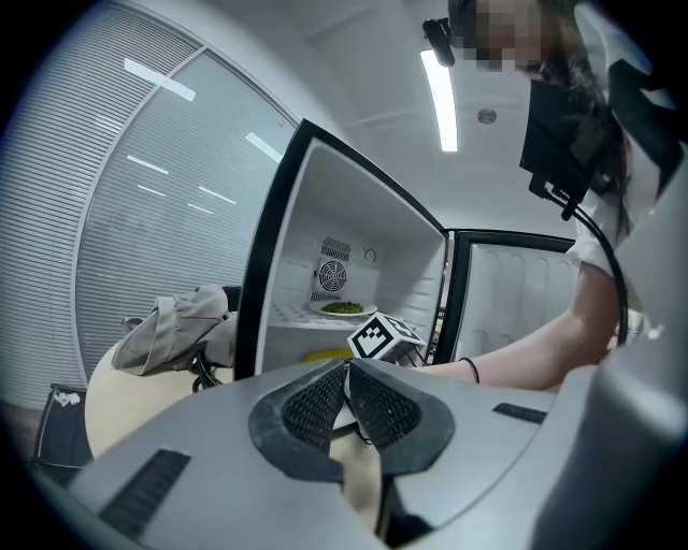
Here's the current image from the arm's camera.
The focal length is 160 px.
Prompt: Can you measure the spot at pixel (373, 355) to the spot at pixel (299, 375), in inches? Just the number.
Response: 5.5

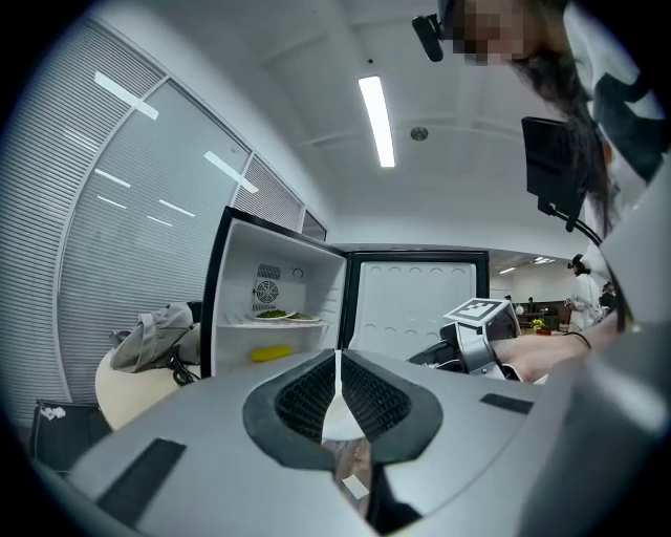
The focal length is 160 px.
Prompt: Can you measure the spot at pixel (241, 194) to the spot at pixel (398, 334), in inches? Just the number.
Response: 70.6

